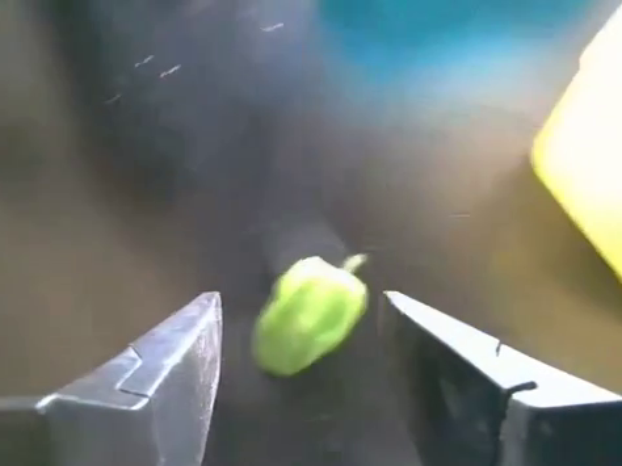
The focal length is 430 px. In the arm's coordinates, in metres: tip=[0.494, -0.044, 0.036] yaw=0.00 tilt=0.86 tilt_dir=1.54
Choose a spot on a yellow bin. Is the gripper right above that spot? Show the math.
Yellow bin: at (605, 158)
Spot straight below the gripper: (298, 335)
Gap right in the picture ≈ 0.109 m
Gap up in the picture ≈ 0.061 m
Picture right, in the arm's axes = (cos(yaw), sin(yaw)) = (cos(0.00), sin(0.00)) = (1.000, 0.000)
Picture up, in the arm's axes = (-sin(yaw), cos(yaw)) = (0.000, 1.000)
Move = gap right × picture right + gap up × picture up = 0.109 × (1.000, 0.000) + 0.061 × (0.000, 1.000) = (0.109, 0.061) m
Goal = tip + move = (0.494, -0.044) + (0.109, 0.061) = (0.603, 0.017) m
Distance to move = √(0.109² + 0.061²) = 0.125 m
Lined up (within 0.02 m)? 0.125 ≥ 0.02, so no
